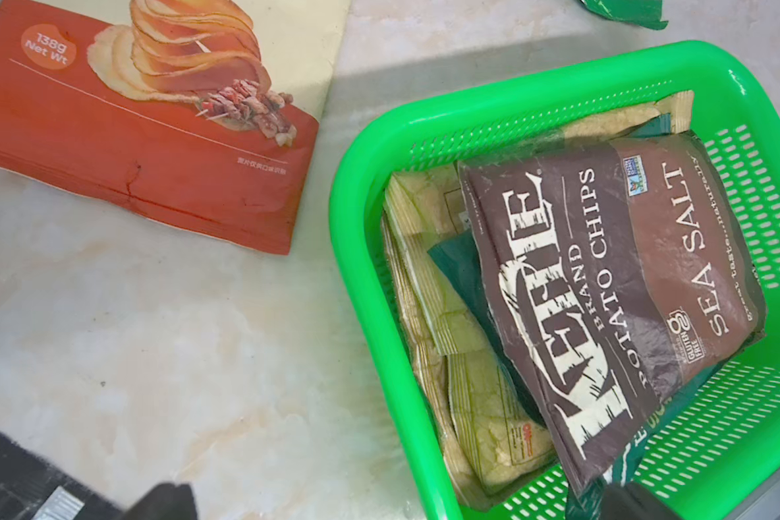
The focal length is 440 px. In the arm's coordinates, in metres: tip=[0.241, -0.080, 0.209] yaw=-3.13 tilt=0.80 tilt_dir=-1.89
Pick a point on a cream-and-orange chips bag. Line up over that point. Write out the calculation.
Cream-and-orange chips bag: pixel (143, 82)
Going straight down, the gripper lands at: (285, 418)
Offset right in the image: about -0.098 m
Offset up in the image: about 0.185 m
Image right, in the arm's axes = (cos(yaw), sin(yaw)) = (cos(-3.13), sin(-3.13)) = (-1.000, -0.012)
Image up, in the arm's axes = (-sin(yaw), cos(yaw)) = (0.012, -1.000)
Move = offset right * image right + offset up * image up = -0.098 * (-1.000, -0.012) + 0.185 * (0.012, -1.000) = (0.100, -0.184) m
Goal = tip + move = (0.241, -0.080) + (0.100, -0.184) = (0.341, -0.264) m
Length of the move = sqrt(0.100^2 + (-0.184)^2) = 0.209 m
Already lined up (within 0.02 m)? 0.209 >= 0.02, so no
